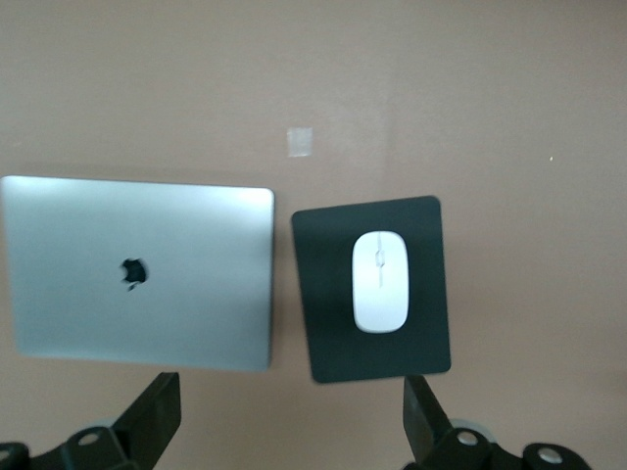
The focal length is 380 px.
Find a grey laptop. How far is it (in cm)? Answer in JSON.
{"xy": [151, 273], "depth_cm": 42.4}
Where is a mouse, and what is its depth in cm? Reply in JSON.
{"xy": [379, 252], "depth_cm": 41.1}
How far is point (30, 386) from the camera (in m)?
0.465
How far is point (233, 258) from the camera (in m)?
0.417
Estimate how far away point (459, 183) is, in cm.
40.5
